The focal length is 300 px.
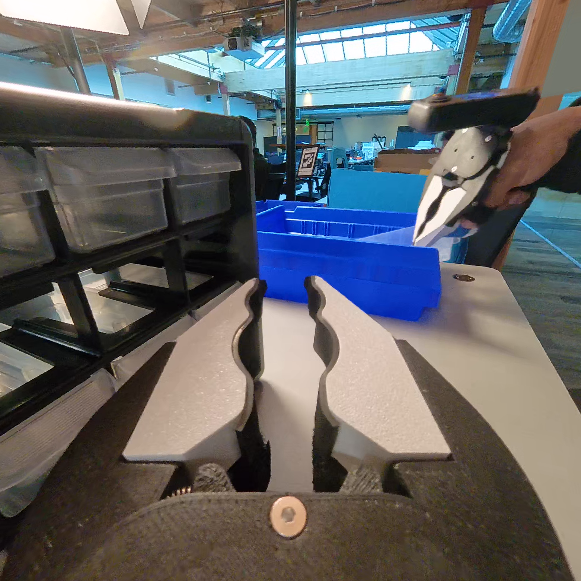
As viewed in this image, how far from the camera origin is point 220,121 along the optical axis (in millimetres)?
174

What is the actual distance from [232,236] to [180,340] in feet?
0.466

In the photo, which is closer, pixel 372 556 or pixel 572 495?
pixel 372 556

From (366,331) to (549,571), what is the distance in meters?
0.064

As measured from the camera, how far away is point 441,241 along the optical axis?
42.2 centimetres

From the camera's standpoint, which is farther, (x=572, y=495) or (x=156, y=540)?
(x=572, y=495)

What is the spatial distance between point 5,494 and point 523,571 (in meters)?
0.166

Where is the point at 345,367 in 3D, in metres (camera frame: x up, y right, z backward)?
(-0.023, 0.016, -0.083)

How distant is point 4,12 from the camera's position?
0.474 m

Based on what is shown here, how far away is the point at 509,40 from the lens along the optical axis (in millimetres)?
4823

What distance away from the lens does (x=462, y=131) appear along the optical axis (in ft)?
1.201

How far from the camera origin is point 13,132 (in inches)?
3.79

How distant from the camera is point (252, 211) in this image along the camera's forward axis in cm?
21.4

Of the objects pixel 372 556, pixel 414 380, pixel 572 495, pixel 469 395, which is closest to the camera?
pixel 372 556

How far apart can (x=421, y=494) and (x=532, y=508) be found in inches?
0.77

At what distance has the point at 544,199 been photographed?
16.480ft

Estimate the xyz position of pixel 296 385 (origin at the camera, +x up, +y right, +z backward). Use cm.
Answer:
(-9.4, 0.5, -28.1)

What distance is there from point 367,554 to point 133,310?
177mm

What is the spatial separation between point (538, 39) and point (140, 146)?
1758 millimetres

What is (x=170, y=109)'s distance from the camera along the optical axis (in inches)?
5.75

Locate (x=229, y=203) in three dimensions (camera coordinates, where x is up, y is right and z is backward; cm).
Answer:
(5.8, -4.2, -21.3)

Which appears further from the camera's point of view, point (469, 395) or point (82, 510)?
point (469, 395)

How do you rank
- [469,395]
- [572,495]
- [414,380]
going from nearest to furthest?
[414,380] → [572,495] → [469,395]
